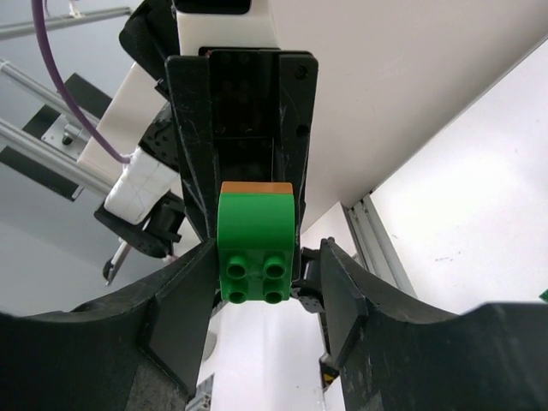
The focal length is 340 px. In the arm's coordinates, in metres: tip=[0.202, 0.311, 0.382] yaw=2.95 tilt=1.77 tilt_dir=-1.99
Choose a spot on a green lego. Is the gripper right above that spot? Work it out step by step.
Green lego: pixel (255, 224)
Going straight down, the gripper lands at: (268, 246)
Offset right in the picture ≈ 0.008 m, after correcting for the viewing angle (in raw pixels, the point is left of the landing spot)
Offset up in the picture ≈ -0.004 m
Picture right, in the arm's axes = (cos(yaw), sin(yaw)) = (cos(2.95), sin(2.95)) = (-0.982, 0.190)
Picture up, in the arm's axes = (-sin(yaw), cos(yaw)) = (-0.190, -0.982)
Move = offset right · picture right + offset up · picture up = 0.008 · (-0.982, 0.190) + (-0.004) · (-0.190, -0.982) = (-0.007, 0.005) m
New position = tip + move = (0.202, 0.311) + (-0.007, 0.005) = (0.195, 0.316) m
Distance to move = √((-0.007)² + 0.005²) = 0.009 m
Lined up (within 0.02 m)? 0.009 < 0.02, so yes
